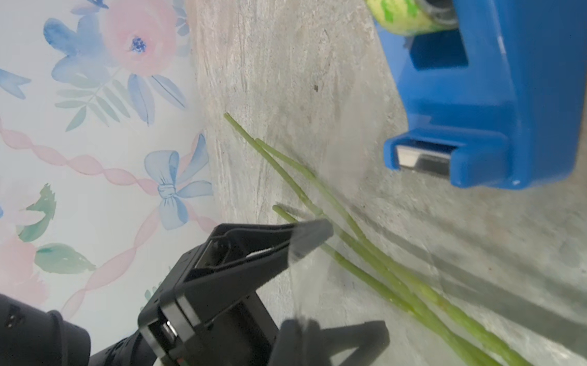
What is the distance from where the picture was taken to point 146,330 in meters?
0.18

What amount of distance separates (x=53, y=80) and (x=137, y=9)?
0.17 metres

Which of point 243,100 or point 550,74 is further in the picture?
point 243,100

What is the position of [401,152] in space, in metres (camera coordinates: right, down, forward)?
(0.039, -0.011, 0.124)

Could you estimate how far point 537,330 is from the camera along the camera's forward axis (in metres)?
0.14

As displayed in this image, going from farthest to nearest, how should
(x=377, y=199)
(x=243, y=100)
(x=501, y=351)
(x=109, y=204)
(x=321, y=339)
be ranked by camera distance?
(x=109, y=204) > (x=243, y=100) > (x=377, y=199) > (x=501, y=351) > (x=321, y=339)

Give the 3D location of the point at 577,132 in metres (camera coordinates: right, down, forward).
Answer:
(0.092, -0.015, 0.107)

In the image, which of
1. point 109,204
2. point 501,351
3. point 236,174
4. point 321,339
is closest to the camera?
point 321,339

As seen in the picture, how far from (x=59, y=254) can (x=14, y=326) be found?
0.49 meters

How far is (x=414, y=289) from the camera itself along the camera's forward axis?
19.9 centimetres

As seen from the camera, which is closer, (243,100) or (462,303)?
(462,303)

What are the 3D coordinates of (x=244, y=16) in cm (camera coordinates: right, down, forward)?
(-5.0, -16.3, 34.7)

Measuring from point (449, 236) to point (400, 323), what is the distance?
0.251 feet

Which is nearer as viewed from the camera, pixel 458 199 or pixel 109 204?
pixel 458 199

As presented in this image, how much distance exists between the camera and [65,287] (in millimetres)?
616

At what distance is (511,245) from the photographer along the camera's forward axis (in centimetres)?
14.0

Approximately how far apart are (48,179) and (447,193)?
0.63m

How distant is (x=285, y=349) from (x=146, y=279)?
654 mm

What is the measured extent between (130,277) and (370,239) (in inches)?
22.12

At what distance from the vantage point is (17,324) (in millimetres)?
184

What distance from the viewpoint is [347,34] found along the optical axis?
204 mm

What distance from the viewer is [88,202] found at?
24.05 inches

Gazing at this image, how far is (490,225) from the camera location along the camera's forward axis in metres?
0.15
